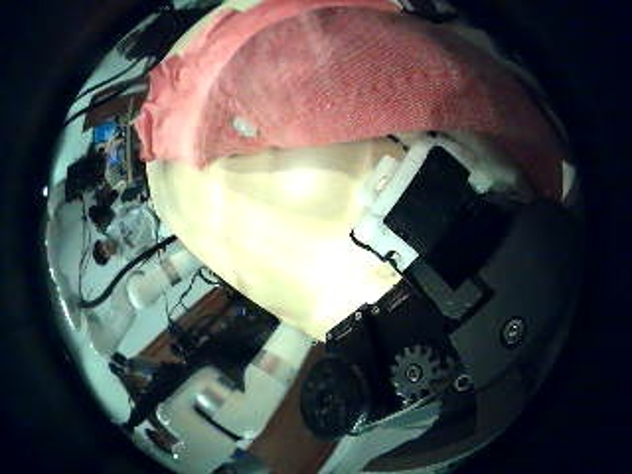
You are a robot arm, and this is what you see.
the depth at pixel (386, 279), in m?
Around 0.155m
Taking pixel (301, 299) as the reference, how far behind it is pixel (259, 283) in depth, in m?
Around 0.038m
Pixel (346, 311) farther than pixel (374, 277) by, in m?
Around 0.045m
Distance of pixel (295, 277) relative to pixel (259, 283), in m?
Around 0.102m
Of pixel (263, 180) and pixel (295, 277), which sits deeper in the scene?
Pixel (295, 277)
If I drew a straight line from pixel (301, 299) to pixel (386, 279), how long would it be, in m?
Around 0.146m
